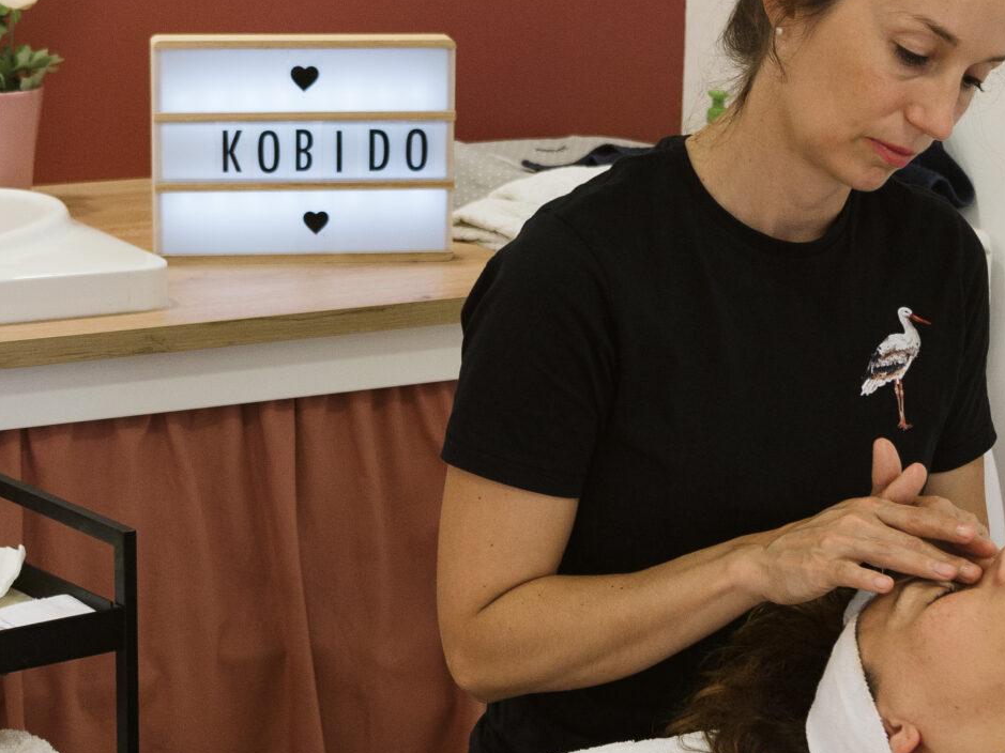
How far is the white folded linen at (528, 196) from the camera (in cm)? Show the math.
Edges: (461, 241), (601, 164)
True span ≈ 18.4 cm
Apparent span = √((601 − 461)² + (241 − 164)²) = 160 px
Focal length ≈ 2340 px
Distance from the camera = focal length × true span ÷ apparent span = 2340 × 18.4 ÷ 160 = 269.1 cm
